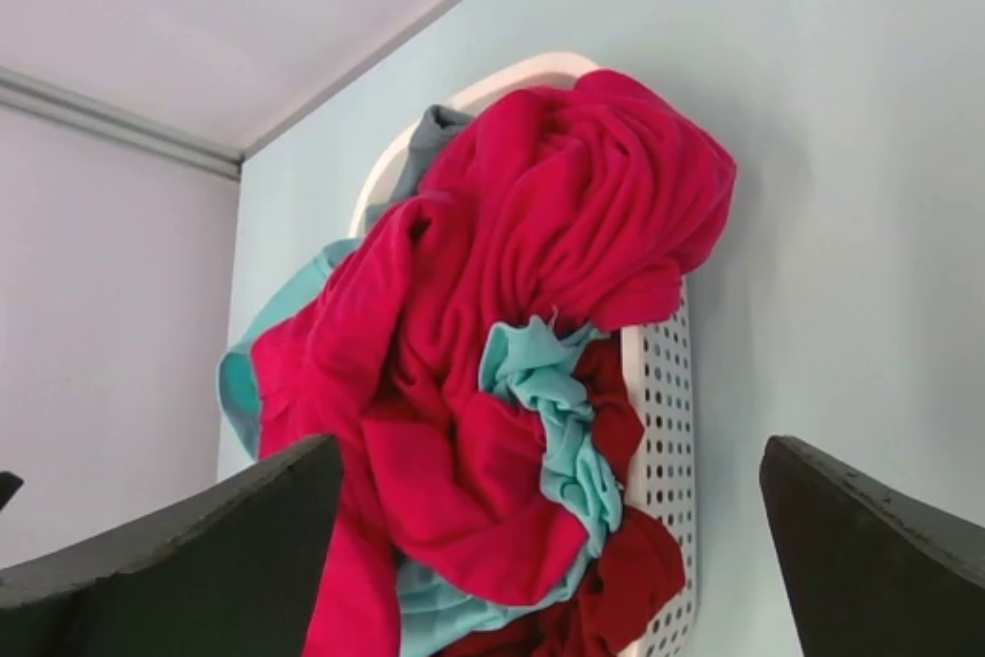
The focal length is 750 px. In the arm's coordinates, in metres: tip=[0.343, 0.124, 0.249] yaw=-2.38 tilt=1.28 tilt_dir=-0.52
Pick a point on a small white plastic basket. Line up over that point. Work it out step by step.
Small white plastic basket: at (665, 439)
Spot straight below the gripper: (937, 514)
Gap right in the picture: about -0.100 m
Gap up in the picture: about 0.039 m
Picture right, in the arm's axes = (cos(yaw), sin(yaw)) = (cos(-2.38), sin(-2.38)) = (-0.724, -0.690)
Picture up, in the arm's axes = (-sin(yaw), cos(yaw)) = (0.690, -0.724)
Move = gap right * picture right + gap up * picture up = -0.100 * (-0.724, -0.690) + 0.039 * (0.690, -0.724) = (0.099, 0.041) m
Goal = tip + move = (0.343, 0.124) + (0.099, 0.041) = (0.442, 0.165) m
Length of the move = sqrt(0.099^2 + 0.041^2) = 0.107 m
Lined up already (within 0.02 m)? 0.107 >= 0.02, so no
